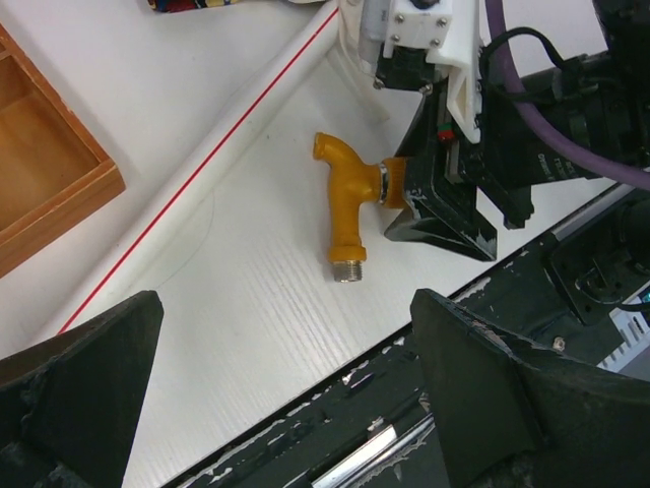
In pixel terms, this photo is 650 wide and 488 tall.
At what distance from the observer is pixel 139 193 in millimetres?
287

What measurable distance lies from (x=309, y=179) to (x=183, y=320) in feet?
0.44

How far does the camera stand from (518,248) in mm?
376

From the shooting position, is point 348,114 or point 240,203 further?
point 348,114

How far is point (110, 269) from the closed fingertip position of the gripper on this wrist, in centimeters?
15.3

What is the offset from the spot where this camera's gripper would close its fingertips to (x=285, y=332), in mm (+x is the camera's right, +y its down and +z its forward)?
(-14, 43, 155)

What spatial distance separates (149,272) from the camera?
0.927ft

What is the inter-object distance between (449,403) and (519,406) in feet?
0.12

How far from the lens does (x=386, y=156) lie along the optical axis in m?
0.35

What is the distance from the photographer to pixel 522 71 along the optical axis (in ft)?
1.33

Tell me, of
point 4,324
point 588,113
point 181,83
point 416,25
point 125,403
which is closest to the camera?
point 125,403

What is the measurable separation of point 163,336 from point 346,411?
0.14 m

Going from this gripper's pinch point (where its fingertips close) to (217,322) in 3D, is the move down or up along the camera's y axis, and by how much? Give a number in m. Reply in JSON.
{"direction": "down", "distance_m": 0.034}

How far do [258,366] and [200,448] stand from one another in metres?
0.06

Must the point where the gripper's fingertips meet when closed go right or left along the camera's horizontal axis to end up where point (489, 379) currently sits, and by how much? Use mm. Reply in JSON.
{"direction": "right", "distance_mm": 48}

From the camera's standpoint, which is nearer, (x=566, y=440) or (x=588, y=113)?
(x=566, y=440)

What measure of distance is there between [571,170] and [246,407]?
0.23 metres

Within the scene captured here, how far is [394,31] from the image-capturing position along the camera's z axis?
16.4 centimetres

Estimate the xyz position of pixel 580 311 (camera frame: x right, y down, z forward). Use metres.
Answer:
(0.208, 0.055, 0.374)

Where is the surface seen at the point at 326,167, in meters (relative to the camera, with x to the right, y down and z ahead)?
(0.000, -0.058, 0.333)

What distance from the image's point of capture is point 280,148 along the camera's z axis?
32.4 centimetres

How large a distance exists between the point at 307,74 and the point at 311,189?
0.09 m

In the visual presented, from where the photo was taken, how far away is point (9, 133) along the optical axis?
265mm

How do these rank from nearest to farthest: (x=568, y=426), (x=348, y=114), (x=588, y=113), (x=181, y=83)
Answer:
(x=568, y=426)
(x=588, y=113)
(x=181, y=83)
(x=348, y=114)

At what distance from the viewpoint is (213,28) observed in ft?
1.05

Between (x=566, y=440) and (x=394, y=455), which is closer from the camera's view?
(x=566, y=440)

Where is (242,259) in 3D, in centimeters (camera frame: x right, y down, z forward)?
(-5.8, 1.1, 30.2)
